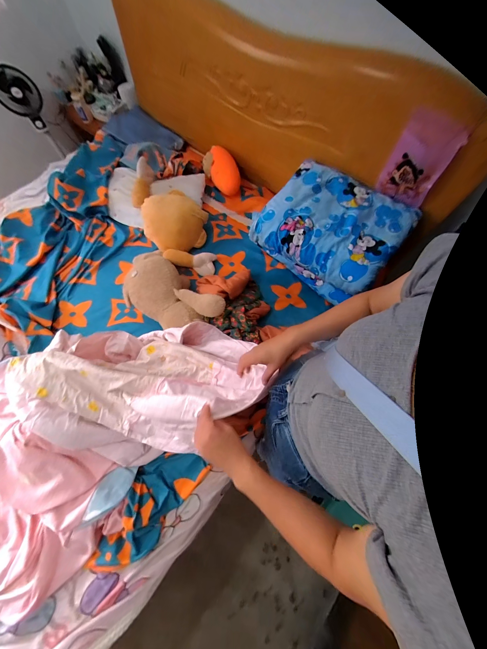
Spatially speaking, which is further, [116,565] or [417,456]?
[116,565]

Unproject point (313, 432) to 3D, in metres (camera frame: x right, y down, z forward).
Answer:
(0.088, 0.135, 0.288)

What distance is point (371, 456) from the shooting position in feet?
0.74

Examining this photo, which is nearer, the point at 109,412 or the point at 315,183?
the point at 109,412

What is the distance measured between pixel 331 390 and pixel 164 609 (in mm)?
1505

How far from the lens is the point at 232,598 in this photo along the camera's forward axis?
3.651 feet

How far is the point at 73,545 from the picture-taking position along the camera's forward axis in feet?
2.16

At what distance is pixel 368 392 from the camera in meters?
0.26

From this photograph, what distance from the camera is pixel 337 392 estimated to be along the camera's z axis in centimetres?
28.7

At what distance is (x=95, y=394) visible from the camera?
2.203 ft

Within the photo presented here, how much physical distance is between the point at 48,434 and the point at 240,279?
803mm

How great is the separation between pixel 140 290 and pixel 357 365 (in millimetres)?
851

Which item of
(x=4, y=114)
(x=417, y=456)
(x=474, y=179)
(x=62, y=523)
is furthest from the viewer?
(x=4, y=114)

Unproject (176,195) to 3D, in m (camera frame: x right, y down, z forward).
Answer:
(-0.321, -0.617, 1.094)

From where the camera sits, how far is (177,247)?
109.5cm

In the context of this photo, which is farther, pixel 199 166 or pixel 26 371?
pixel 199 166

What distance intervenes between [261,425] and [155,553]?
0.49 m

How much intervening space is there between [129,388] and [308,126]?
1265 millimetres

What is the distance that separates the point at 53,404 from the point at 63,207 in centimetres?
102.9

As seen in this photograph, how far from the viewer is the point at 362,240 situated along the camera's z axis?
0.84 m

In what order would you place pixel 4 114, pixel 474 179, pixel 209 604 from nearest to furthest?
pixel 474 179
pixel 209 604
pixel 4 114

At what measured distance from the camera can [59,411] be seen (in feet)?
2.21

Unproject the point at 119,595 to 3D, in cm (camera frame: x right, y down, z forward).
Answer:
(-35.4, 77.3, 65.3)
